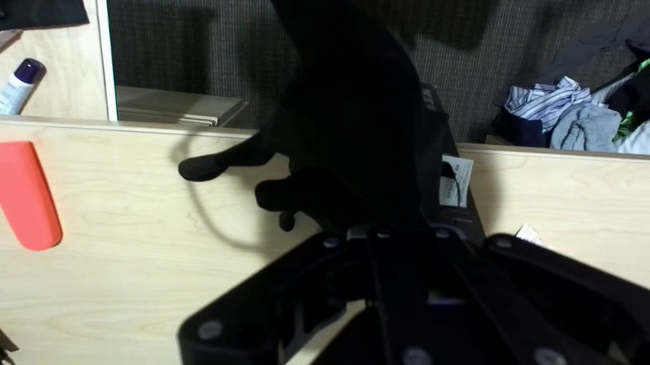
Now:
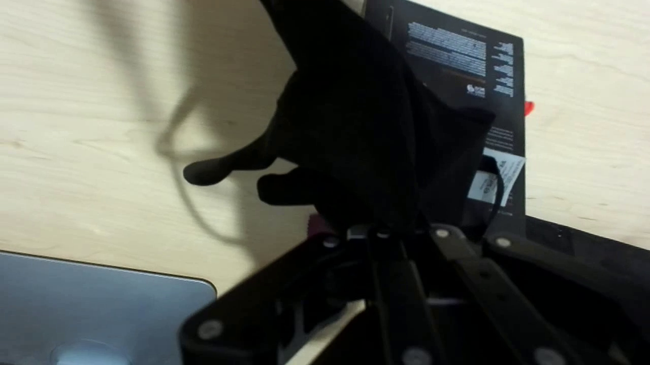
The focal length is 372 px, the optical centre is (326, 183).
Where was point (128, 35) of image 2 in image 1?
hidden
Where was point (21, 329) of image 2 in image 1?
out of view
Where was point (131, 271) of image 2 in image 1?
out of view
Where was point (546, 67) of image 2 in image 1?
[587, 239]
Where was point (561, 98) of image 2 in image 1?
[603, 257]
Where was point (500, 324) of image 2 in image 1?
on the gripper
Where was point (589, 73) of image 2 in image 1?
[622, 238]
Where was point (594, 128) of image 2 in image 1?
[635, 272]
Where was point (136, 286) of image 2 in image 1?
out of view
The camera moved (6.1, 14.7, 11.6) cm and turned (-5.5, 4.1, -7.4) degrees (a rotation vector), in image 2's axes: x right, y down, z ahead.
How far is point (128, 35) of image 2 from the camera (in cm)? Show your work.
Match in image 1: hidden, so can't triangulate
Depth by eye: about 27.7 cm
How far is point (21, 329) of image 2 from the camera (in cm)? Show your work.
Match in image 1: out of view, so can't triangulate
Depth by eye: about 39.6 cm
